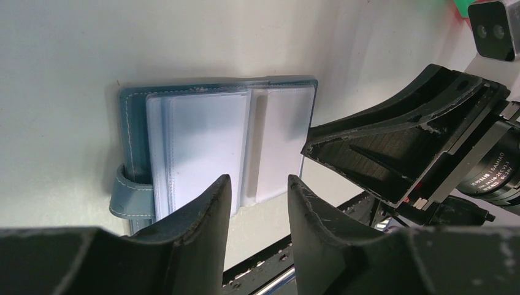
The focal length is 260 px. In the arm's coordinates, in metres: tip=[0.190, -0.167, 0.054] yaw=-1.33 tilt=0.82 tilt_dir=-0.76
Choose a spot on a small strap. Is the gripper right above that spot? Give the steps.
Small strap: at (132, 204)
Where the gripper would land: (218, 154)
Error right in the picture ≈ -0.059 m
Error up in the picture ≈ -0.006 m
Picture right, in the arm's axes = (cos(yaw), sin(yaw)) = (cos(-1.33), sin(-1.33)) = (0.238, -0.971)
Picture up, in the arm's axes = (-sin(yaw), cos(yaw)) = (0.971, 0.238)
Move = error right × picture right + error up × picture up = -0.059 × (0.238, -0.971) + (-0.006) × (0.971, 0.238) = (-0.020, 0.056) m
Target = tip + move = (0.190, -0.167) + (-0.020, 0.056) = (0.170, -0.111) m
Length of the move = √((-0.020)² + 0.056²) = 0.059 m
Lined up (within 0.02 m)? 0.059 ≥ 0.02, so no
